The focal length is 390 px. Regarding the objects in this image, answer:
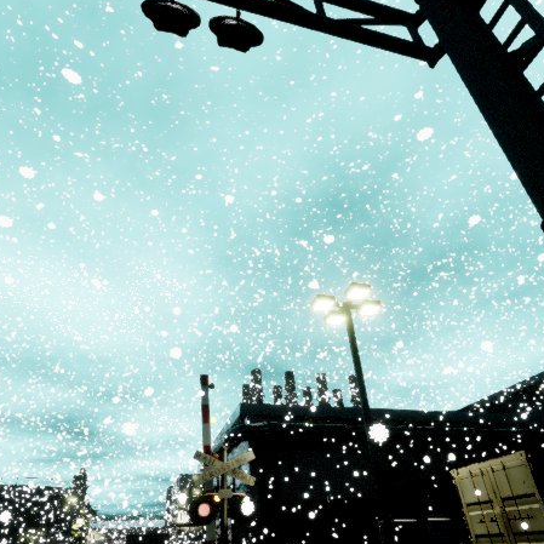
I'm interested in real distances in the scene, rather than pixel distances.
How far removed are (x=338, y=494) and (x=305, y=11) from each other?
2583 cm

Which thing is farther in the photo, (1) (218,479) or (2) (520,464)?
(1) (218,479)

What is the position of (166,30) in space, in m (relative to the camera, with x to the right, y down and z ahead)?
(-1.39, -3.05, 5.36)

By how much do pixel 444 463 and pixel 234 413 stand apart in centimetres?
1521

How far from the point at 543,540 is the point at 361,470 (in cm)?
1880

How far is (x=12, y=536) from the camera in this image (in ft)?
163

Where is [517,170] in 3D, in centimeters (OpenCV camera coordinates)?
(213, -84, 362)

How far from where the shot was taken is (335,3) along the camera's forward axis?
18.6ft

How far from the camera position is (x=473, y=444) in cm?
2833

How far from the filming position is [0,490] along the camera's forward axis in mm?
52187

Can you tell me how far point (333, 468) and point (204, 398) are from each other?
654 inches

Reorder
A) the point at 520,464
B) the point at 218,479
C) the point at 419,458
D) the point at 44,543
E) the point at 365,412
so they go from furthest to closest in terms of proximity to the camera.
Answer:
the point at 44,543 → the point at 218,479 → the point at 419,458 → the point at 365,412 → the point at 520,464

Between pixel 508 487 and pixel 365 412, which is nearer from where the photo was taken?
pixel 508 487

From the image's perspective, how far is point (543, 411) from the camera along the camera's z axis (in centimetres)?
3740

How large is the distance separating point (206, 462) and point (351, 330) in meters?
6.35

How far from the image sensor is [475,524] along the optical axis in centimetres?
946

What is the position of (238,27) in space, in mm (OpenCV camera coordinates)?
(-443, -2957, 5165)

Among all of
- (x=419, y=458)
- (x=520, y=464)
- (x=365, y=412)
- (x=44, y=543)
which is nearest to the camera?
(x=520, y=464)

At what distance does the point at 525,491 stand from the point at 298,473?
17.8 meters

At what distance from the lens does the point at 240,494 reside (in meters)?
10.5

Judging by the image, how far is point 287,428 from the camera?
2364cm

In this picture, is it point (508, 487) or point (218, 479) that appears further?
point (218, 479)

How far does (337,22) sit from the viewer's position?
16.4 ft
